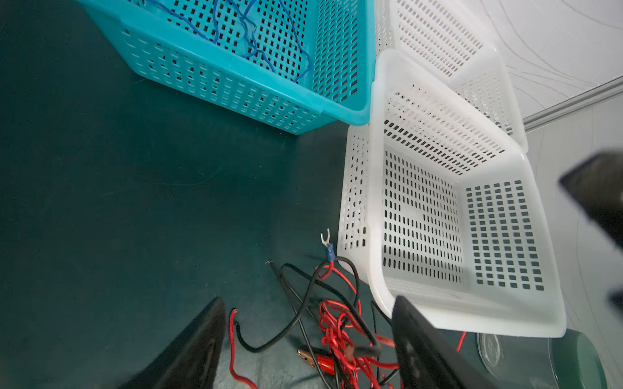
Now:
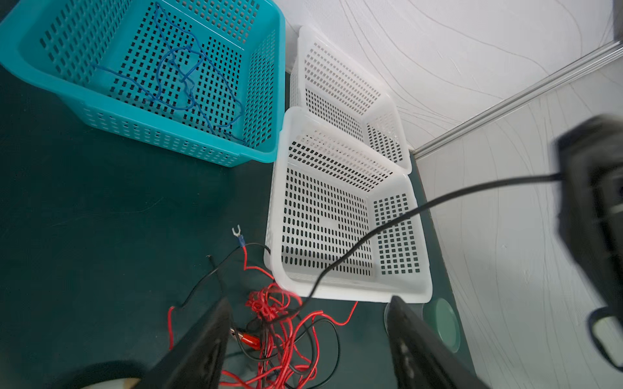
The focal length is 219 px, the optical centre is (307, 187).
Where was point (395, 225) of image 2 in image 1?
[501, 222]
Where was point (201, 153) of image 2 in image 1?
[266, 113]
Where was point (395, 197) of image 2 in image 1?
[503, 185]
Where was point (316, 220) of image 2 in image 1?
[398, 207]
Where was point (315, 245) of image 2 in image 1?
[397, 240]
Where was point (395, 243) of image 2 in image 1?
[500, 246]
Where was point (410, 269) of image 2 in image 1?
[526, 284]
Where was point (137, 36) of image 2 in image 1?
out of view
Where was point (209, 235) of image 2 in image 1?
[272, 219]
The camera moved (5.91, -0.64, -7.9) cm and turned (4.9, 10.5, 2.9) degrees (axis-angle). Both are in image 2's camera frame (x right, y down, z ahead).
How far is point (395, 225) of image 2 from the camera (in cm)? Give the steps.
Same point in image 1: (501, 222)
Lens distortion: small
Corrected for the turn = (501, 222) rotated by (-4.9, -10.5, -2.9) degrees = (443, 228)
Parallax in x = 443 - 395 = 48 px
Pixels from centre = 443 - 307 = 136 px
Depth = (focal length · move right - pixels from centre · move ahead) / parallax = (219 · 5.91 - 136 · (-7.9)) / 48 = (1294.29 - (-1074.4)) / 48 = 2368.69 / 48 = 49.3 cm
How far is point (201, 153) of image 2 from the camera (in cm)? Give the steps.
Same point in image 1: (266, 113)
Lens distortion: small
Corrected for the turn = (266, 113) rotated by (-4.9, -10.5, -2.9) degrees = (221, 133)
Parallax in x = 221 - 201 = 20 px
Pixels from centre = 221 - 307 = -86 px
Depth = (focal length · move right - pixels from centre · move ahead) / parallax = (219 · 5.91 - (-86) · (-7.9)) / 20 = (1294.29 - 679.4) / 20 = 614.89 / 20 = 30.7 cm
